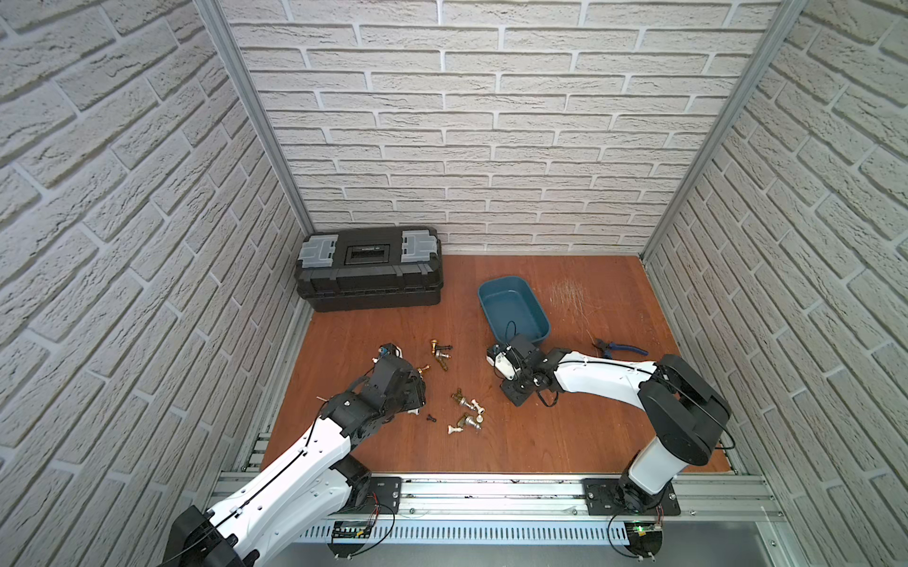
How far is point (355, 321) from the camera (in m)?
1.046
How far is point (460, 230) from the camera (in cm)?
119.6
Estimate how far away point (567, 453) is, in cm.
81.9
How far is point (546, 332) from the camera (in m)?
0.951
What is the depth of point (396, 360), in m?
0.653
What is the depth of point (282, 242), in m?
1.024
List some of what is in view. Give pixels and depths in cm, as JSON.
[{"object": "bronze rook piece", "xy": [460, 423], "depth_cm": 84.8}, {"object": "black toolbox grey latches", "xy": [384, 266], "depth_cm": 95.5}]
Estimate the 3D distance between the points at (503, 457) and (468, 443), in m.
0.088
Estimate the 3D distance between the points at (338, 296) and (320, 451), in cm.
53.8
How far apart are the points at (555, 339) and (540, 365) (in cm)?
35.6
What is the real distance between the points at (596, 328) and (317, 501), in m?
0.828
